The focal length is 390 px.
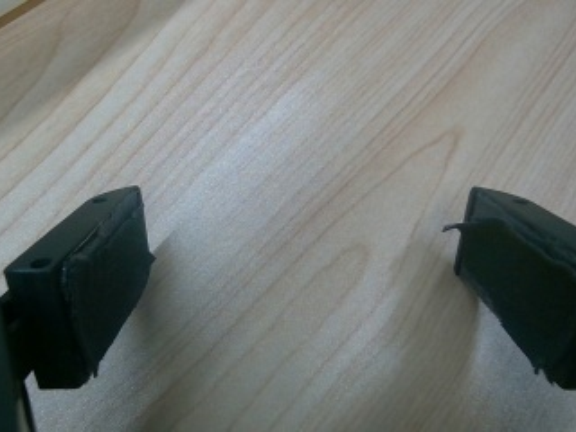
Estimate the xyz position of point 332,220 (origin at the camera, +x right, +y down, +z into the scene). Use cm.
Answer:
(1.2, 0.1, 10.7)

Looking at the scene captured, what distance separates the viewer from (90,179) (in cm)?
11.0

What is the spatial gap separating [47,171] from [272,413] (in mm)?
91

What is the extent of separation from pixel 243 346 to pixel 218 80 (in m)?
0.08

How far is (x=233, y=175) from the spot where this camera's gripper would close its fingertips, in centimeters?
2.6

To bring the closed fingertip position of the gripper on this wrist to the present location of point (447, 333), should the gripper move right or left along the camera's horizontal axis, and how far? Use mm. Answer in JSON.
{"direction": "right", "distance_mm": 33}

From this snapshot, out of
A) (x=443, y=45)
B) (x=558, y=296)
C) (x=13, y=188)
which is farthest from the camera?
(x=443, y=45)

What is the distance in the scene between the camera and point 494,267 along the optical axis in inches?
3.14

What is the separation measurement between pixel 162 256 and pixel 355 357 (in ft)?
0.18

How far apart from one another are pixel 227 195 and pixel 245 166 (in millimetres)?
11

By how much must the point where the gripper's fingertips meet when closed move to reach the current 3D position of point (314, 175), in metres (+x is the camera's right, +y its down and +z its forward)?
(0.002, -0.014, 0.001)

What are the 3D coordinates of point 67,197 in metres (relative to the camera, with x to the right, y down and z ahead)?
(-0.062, -0.005, 0.107)

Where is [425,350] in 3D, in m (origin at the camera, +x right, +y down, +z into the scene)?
(0.033, 0.032, 0.094)

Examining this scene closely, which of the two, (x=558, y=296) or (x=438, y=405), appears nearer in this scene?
(x=558, y=296)

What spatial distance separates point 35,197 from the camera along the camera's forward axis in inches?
4.21

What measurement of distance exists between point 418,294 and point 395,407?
27 millimetres

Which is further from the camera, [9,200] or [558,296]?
[9,200]

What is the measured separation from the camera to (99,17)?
0.451 ft

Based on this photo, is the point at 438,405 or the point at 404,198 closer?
the point at 438,405

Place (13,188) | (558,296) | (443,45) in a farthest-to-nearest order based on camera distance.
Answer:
(443,45) → (13,188) → (558,296)

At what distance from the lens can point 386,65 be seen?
13.2 cm

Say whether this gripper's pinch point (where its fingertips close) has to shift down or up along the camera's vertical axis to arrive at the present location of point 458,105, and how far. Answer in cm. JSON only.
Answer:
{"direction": "up", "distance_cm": 3.7}

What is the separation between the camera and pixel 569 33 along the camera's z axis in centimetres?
14.1

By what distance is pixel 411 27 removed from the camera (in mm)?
140

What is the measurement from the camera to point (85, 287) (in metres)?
0.06

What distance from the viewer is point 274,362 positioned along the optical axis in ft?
0.30

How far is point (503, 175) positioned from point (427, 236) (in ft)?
0.10
